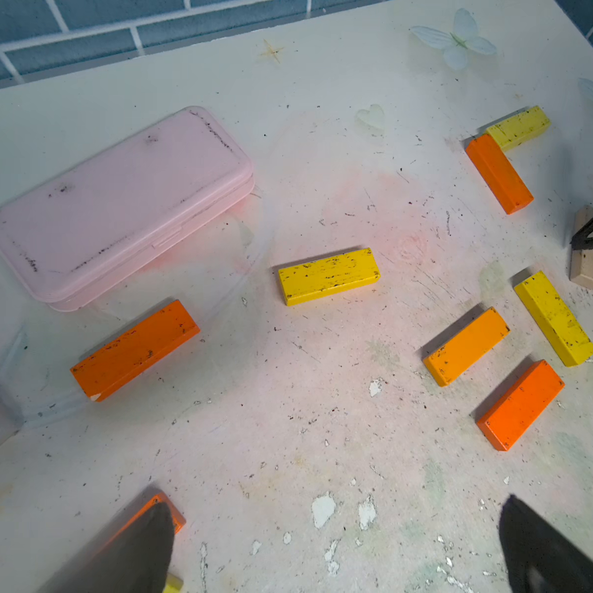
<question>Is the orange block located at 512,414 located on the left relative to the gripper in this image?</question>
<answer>Nope</answer>
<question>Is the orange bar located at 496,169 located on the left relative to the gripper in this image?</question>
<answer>Nope</answer>
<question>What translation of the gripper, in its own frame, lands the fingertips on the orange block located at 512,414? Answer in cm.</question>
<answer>15.4 centimetres to the right / 11.6 centimetres down / 16.1 centimetres forward</answer>
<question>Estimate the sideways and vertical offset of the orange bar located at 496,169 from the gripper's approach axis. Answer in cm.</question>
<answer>17.3 centimetres to the right / 5.7 centimetres up</answer>
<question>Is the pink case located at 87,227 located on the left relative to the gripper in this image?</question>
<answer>Yep</answer>
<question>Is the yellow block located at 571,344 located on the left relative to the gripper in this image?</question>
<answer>Nope</answer>
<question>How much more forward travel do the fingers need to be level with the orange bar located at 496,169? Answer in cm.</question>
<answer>32.5 centimetres</answer>
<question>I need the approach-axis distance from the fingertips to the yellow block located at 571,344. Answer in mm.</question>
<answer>210 millimetres</answer>
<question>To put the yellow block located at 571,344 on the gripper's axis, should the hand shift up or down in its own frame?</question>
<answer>Down</answer>
